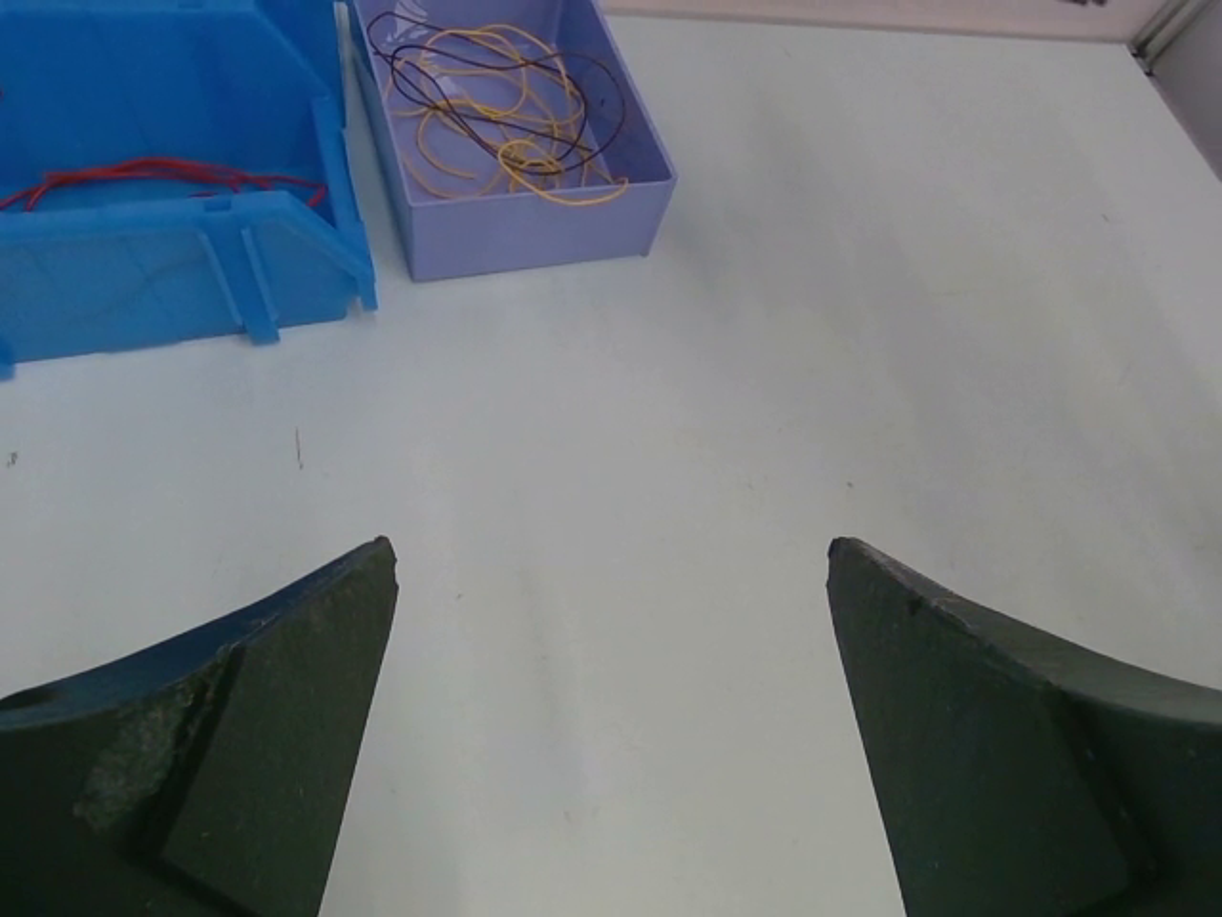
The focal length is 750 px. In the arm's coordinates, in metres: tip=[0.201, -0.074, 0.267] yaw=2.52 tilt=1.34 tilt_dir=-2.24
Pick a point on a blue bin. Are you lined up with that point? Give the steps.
Blue bin: pixel (121, 266)
Spot straight below the gripper: (515, 721)
Error right in the image ≈ -0.206 m
Error up in the image ≈ 0.193 m
Image right, in the arm's axes = (cos(yaw), sin(yaw)) = (cos(2.52), sin(2.52)) = (-0.813, 0.582)
Image up, in the arm's axes = (-sin(yaw), cos(yaw)) = (-0.582, -0.813)
Move = error right × image right + error up × image up = -0.206 × (-0.813, 0.582) + 0.193 × (-0.582, -0.813) = (0.055, -0.277) m
Goal = tip + move = (0.201, -0.074) + (0.055, -0.277) = (0.256, -0.351) m
Distance to move = √(0.055² + (-0.277)²) = 0.282 m
Lined up (within 0.02 m)? 0.282 ≥ 0.02, so no
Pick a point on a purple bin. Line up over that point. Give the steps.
Purple bin: pixel (503, 230)
Spot straight below the gripper: (515, 721)
Error right in the image ≈ -0.027 m
Error up in the image ≈ 0.282 m
Image right, in the arm's axes = (cos(yaw), sin(yaw)) = (cos(2.52), sin(2.52)) = (-0.813, 0.582)
Image up, in the arm's axes = (-sin(yaw), cos(yaw)) = (-0.582, -0.813)
Move = error right × image right + error up × image up = -0.027 × (-0.813, 0.582) + 0.282 × (-0.582, -0.813) = (-0.142, -0.245) m
Goal = tip + move = (0.201, -0.074) + (-0.142, -0.245) = (0.059, -0.319) m
Distance to move = √((-0.142)² + (-0.245)²) = 0.283 m
Lined up before the move (within 0.02 m)? 0.283 ≥ 0.02, so no
